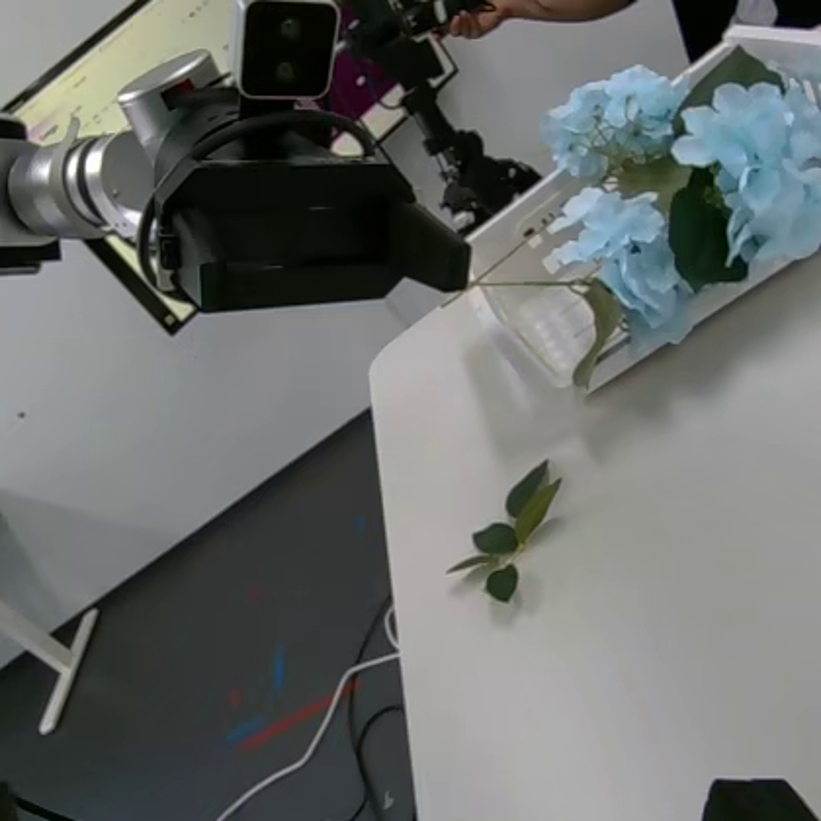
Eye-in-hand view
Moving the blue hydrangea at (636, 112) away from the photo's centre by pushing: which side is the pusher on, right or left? left
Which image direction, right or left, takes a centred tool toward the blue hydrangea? right
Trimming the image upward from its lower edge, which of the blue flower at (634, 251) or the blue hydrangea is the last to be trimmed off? the blue hydrangea
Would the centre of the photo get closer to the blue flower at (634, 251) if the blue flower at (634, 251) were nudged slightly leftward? yes
